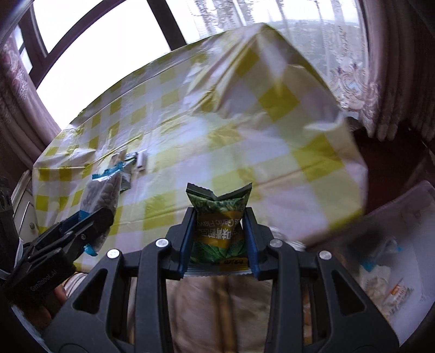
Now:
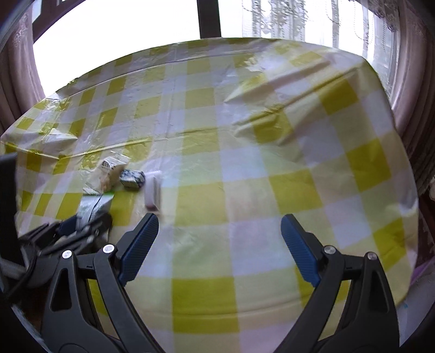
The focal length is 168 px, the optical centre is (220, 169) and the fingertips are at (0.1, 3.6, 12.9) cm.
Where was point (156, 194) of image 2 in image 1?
[143, 161]
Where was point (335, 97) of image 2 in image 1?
[244, 64]
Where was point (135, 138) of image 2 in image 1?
[133, 136]
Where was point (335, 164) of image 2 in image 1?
[251, 110]
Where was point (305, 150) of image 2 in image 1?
[230, 108]
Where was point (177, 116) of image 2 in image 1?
[157, 114]
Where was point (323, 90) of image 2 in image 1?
[235, 62]
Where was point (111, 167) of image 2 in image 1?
[118, 155]
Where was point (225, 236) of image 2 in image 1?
[175, 170]
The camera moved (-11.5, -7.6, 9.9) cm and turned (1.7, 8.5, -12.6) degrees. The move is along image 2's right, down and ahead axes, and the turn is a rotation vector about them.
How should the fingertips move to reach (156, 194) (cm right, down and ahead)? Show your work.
Match in image 1: (143, 161)
Lens distortion: too large to triangulate
Depth ≈ 18.9 cm
Right of the camera ≈ -7.7 cm
Down from the camera ≈ 3.1 cm
From the fingertips = (right, down, depth) − fingertips = (-7.7, 3.1, 18.9) − (0.1, 3.6, 12.9) = (-7.8, -0.5, 6.0) cm
If I closed now, would that point be between the fingertips? no
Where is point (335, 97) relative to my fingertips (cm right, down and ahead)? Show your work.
Match in image 1: (244, 64)
Lens distortion: too large to triangulate
Depth ≈ 17.6 cm
Right of the camera ≈ 16.0 cm
Down from the camera ≈ -9.9 cm
From the fingertips = (right, down, depth) − fingertips = (16.0, -9.9, 17.6) − (0.1, 3.6, 12.9) = (15.9, -13.5, 4.7) cm
If I closed now, would that point be between the fingertips? no
